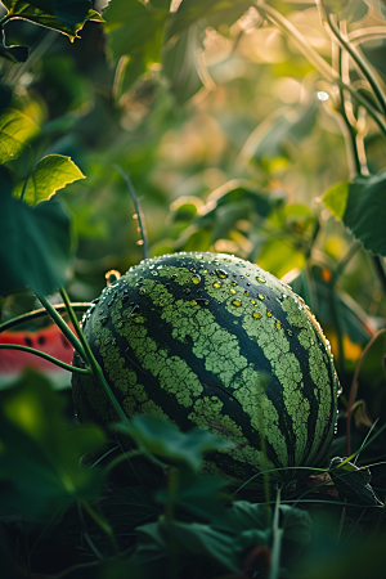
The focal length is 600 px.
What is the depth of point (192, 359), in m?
0.578
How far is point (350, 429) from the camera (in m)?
0.720
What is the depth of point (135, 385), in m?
0.581
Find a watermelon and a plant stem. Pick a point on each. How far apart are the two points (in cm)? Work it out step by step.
Watermelon: pixel (216, 360), depth ≈ 57.6 cm
Plant stem: pixel (91, 358), depth ≈ 54.9 cm
Offset in the image plane ≈ 11.5 cm
Depth offset = 57.6 - 54.9 = 2.7 cm
Straight-line distance = √(offset in the image plane² + depth offset²) = √(11.5² + 2.7²) = 11.8 cm
